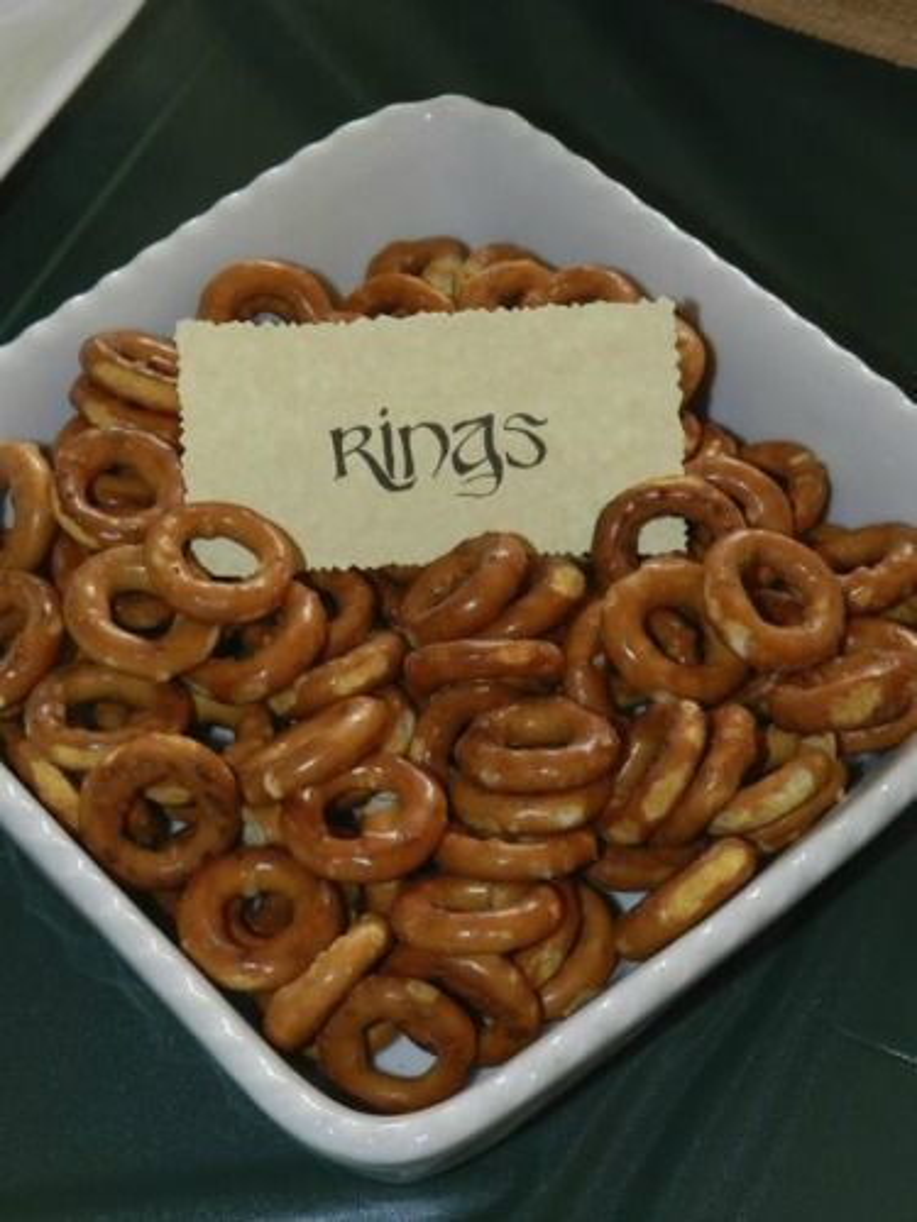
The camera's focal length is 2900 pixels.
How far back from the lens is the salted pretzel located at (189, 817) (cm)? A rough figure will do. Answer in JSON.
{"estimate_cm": 51}
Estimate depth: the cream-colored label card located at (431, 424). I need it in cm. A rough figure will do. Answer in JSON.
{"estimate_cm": 53}
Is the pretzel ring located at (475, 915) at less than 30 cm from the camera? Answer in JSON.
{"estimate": false}
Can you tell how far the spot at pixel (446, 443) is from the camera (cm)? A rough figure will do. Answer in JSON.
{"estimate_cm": 53}
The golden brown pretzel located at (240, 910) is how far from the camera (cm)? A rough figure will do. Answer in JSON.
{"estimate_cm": 50}
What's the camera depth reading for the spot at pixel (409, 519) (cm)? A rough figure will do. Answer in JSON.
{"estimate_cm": 53}
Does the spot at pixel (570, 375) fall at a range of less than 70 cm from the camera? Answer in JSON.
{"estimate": true}
